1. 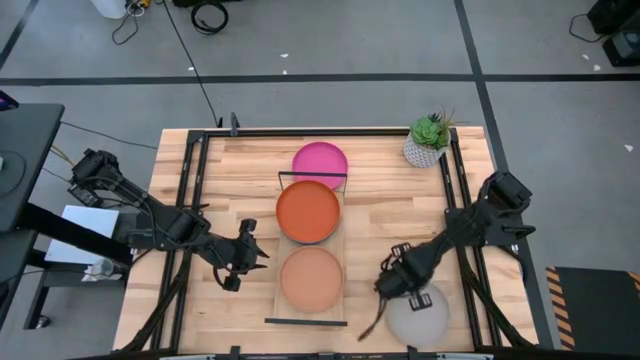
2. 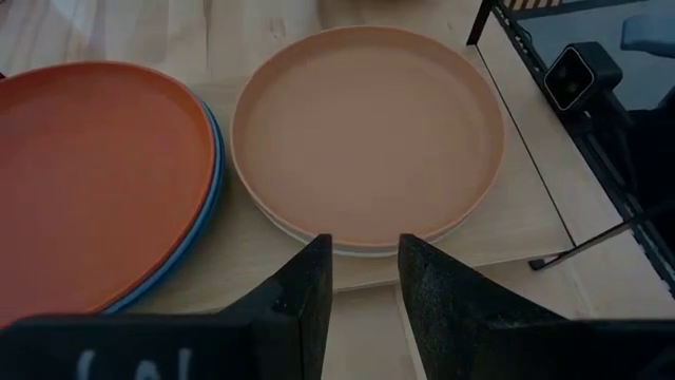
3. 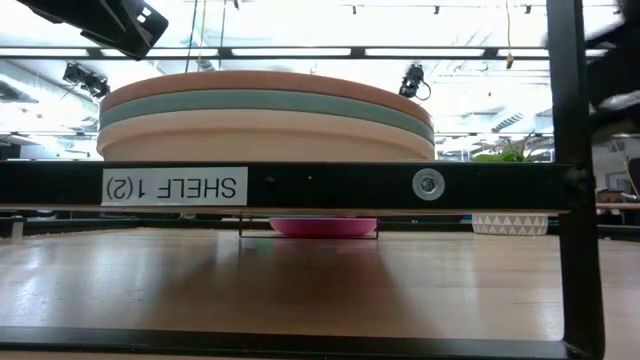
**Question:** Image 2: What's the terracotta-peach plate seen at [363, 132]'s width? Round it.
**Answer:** Around 7 inches across.

